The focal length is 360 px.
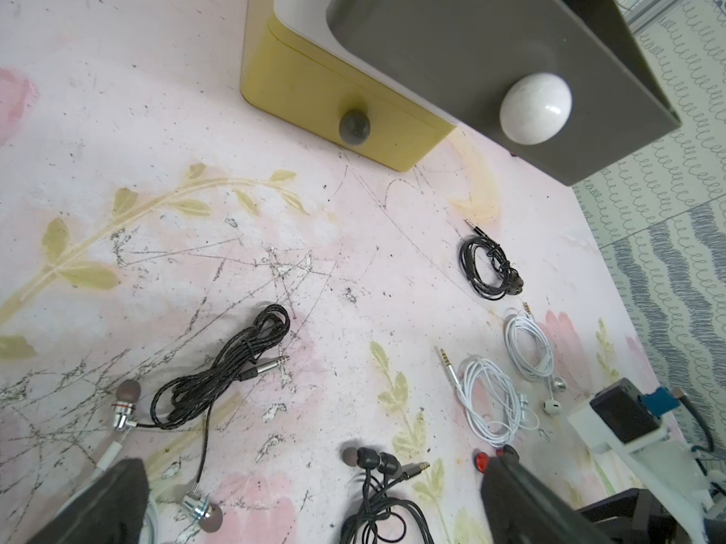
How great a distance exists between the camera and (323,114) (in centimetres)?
32.6

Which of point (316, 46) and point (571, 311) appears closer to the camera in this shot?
point (316, 46)

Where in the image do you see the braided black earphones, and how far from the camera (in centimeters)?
[231, 363], 20.2 centimeters

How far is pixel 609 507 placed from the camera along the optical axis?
0.312m

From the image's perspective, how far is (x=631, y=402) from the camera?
275 millimetres

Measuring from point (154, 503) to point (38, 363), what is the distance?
88 mm

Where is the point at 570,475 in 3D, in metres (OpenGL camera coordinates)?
(0.205, -0.193, -0.391)

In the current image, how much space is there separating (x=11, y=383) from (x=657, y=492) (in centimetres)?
38.9

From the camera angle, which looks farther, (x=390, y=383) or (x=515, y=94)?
(x=390, y=383)

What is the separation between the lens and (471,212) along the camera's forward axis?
1.559 ft

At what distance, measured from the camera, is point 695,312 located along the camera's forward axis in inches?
25.97

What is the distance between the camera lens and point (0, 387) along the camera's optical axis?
147 mm

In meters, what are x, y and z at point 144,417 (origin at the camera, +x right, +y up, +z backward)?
(-0.120, -0.074, -0.180)

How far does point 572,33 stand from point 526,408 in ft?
1.070

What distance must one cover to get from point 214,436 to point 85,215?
0.481 ft

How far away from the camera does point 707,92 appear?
671mm

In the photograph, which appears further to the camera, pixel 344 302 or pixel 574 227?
pixel 574 227

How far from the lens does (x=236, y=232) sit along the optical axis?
0.256m
